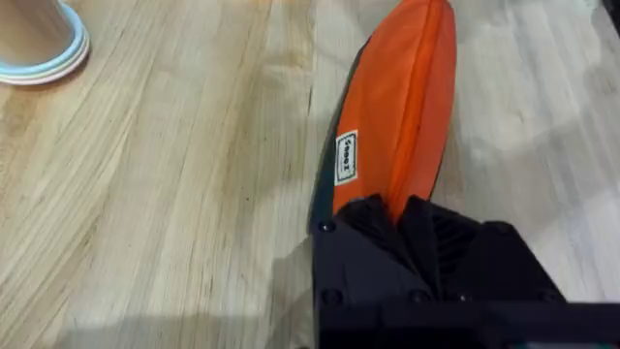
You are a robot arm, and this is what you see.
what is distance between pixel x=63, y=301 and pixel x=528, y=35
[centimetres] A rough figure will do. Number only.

51

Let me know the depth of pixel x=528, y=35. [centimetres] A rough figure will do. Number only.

41

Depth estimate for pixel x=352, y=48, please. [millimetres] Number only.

349

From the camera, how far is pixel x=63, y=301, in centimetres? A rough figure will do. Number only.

21

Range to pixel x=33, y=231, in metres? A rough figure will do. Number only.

0.23

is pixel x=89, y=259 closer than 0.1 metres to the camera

Nope.

